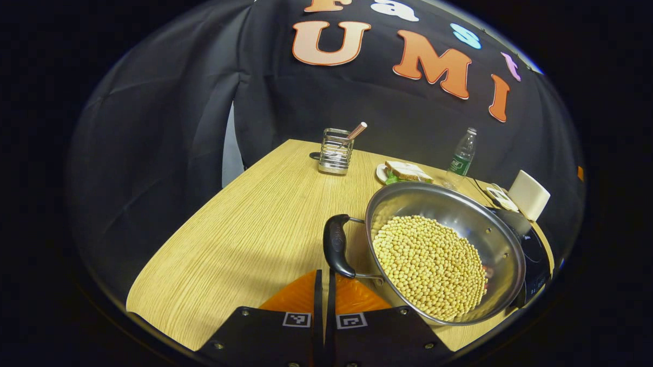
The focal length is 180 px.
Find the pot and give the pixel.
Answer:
(443, 247)

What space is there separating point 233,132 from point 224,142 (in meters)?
0.075

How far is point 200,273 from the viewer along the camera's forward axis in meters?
0.122

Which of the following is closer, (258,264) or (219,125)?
(258,264)

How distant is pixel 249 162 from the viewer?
0.807 meters

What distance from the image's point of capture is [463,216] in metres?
0.242

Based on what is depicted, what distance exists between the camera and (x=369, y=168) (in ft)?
1.557

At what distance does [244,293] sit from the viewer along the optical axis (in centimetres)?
12.0

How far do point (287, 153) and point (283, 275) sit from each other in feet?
1.245

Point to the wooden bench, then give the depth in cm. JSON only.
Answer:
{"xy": [246, 232], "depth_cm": 19.7}

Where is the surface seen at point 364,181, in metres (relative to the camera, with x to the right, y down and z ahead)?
(0.089, -0.004, 0.392)

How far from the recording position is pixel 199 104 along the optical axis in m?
0.455

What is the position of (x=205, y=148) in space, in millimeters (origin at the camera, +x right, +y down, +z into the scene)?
(-482, -161, 558)

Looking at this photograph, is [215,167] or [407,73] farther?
[215,167]

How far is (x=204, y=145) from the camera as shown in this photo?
547mm

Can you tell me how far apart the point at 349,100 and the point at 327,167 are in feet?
1.310

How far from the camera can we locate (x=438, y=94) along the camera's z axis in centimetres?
48.8

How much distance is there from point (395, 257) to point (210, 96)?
79.1 cm

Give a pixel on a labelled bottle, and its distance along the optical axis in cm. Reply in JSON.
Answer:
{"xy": [461, 155], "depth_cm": 39.3}

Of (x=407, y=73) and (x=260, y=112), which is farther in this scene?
(x=260, y=112)
